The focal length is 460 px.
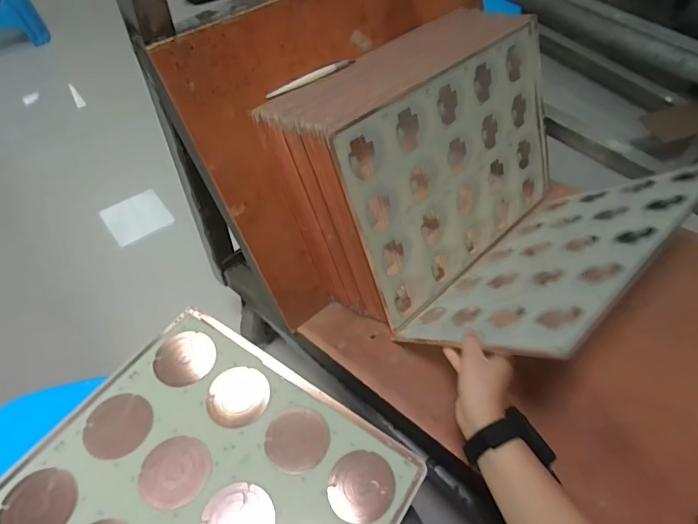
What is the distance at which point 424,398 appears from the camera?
623 millimetres

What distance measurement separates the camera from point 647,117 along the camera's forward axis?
4.209 feet

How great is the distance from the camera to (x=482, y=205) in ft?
2.53

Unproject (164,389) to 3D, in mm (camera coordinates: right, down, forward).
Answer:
(-194, 135, 502)

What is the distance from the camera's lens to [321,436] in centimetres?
47.3

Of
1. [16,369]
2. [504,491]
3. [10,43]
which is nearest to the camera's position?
[504,491]

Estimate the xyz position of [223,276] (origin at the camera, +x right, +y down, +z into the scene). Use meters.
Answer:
(-0.235, 0.027, 0.885)

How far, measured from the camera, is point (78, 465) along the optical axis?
1.515 feet

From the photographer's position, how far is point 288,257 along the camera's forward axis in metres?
0.70

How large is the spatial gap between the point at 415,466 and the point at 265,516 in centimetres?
15.0

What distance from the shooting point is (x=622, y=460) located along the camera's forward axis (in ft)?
1.73

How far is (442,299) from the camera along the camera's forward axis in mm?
708

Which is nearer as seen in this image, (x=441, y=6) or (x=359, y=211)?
(x=359, y=211)

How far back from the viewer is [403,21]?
72.6 cm

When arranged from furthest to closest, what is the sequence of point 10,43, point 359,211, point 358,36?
point 10,43 → point 358,36 → point 359,211

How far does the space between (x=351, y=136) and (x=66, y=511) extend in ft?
1.56

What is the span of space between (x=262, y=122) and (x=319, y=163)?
0.308 feet

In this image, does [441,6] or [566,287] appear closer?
[566,287]

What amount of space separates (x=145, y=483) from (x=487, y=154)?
64.1cm

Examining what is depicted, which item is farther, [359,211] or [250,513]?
[359,211]

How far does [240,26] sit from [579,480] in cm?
67.9

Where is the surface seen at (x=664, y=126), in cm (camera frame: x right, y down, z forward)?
(88.0, -37.8, 120.8)

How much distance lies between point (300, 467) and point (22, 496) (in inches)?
9.97
